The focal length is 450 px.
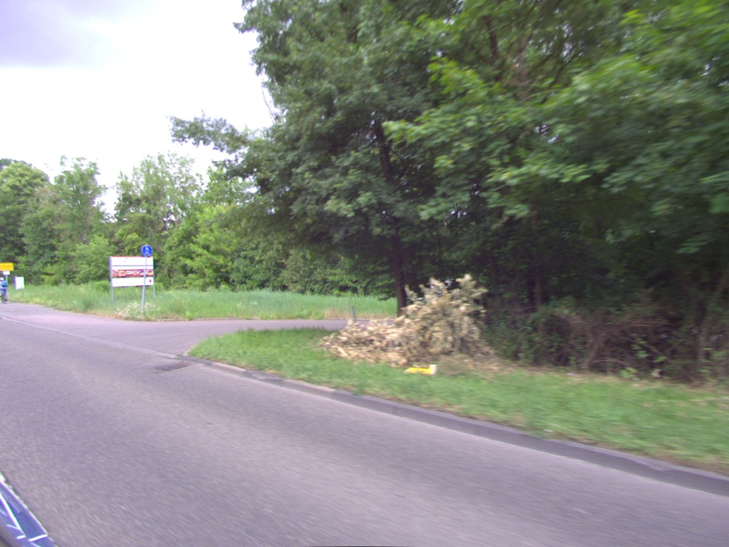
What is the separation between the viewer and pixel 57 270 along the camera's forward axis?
60.2 m

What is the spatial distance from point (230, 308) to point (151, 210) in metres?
41.4

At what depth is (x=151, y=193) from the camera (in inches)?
2149

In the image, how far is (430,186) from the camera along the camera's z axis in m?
9.74

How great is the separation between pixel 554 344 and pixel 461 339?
2569mm

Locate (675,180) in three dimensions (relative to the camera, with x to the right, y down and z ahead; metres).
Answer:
(3.84, -1.12, 5.64)

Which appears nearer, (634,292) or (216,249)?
(634,292)

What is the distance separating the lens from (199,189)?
61.8 m

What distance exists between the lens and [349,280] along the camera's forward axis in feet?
100

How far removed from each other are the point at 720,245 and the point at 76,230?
2784 inches

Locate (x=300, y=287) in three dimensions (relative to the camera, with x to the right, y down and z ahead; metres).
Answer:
(-4.72, 1.00, 33.40)

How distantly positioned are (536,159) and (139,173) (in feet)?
225

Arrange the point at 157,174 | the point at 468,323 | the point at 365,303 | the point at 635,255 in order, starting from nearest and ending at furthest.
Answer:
the point at 468,323 < the point at 635,255 < the point at 365,303 < the point at 157,174

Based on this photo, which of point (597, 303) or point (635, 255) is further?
point (635, 255)

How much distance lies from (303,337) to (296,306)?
1099 centimetres

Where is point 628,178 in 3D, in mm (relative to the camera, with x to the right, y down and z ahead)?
(3721, -1307, 6426)

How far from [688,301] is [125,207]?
62125 mm

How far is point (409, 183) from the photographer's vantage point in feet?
31.4

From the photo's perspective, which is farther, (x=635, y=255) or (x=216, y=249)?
(x=216, y=249)

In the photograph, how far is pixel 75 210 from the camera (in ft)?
200

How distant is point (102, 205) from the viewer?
246 feet

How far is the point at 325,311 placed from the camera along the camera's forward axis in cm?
2118

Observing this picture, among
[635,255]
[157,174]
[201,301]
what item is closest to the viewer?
[635,255]
